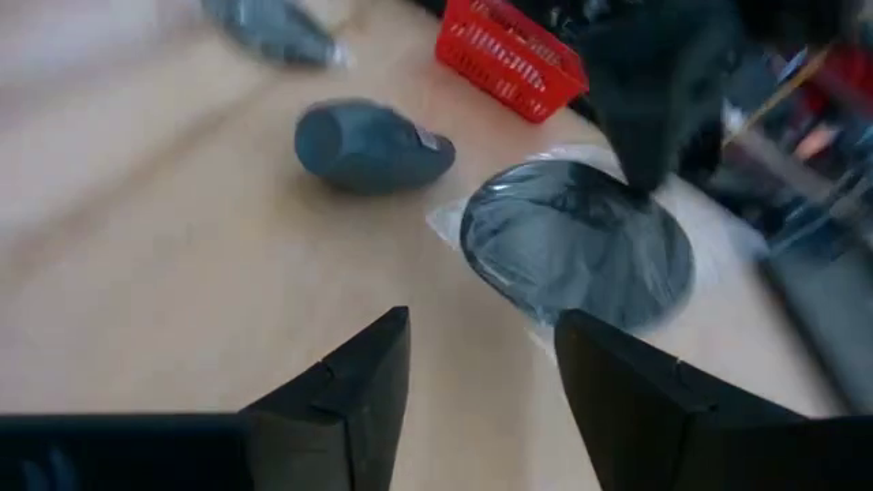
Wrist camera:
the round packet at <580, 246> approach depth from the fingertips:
68 mm.
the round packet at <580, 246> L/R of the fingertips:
Right.
